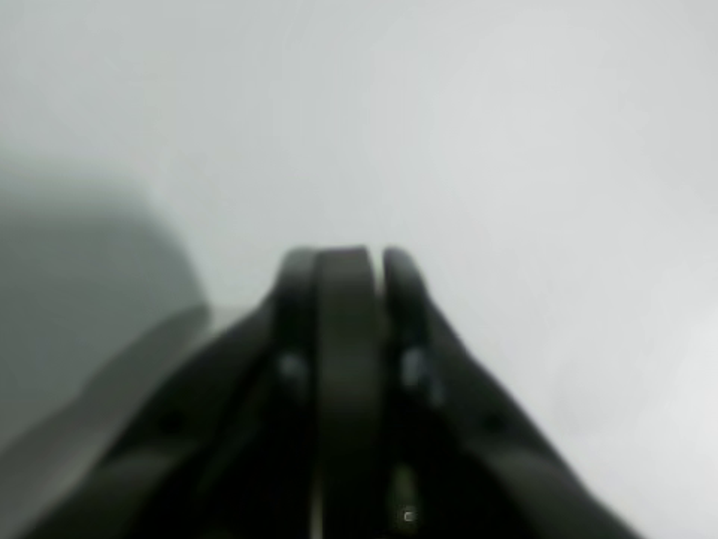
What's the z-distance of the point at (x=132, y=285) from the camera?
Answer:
0.140 m.
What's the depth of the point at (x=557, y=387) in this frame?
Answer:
0.148 m.
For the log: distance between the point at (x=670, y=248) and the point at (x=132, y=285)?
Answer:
0.098 m.
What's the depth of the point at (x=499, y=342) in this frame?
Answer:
0.147 m.
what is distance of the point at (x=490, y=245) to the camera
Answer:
0.147 m.
